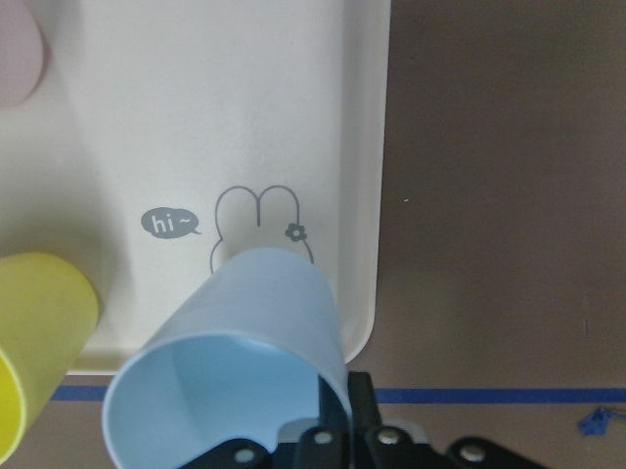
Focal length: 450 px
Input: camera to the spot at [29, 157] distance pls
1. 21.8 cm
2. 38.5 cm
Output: 1. 21.8 cm
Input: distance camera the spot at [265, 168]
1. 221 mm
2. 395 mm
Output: 1. 221 mm
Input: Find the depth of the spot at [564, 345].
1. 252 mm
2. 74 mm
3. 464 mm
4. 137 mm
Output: 1. 252 mm
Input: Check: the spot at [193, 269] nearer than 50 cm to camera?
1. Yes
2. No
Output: 1. Yes
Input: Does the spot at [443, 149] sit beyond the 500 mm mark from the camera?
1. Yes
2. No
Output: 2. No
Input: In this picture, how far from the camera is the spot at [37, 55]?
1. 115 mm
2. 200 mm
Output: 2. 200 mm
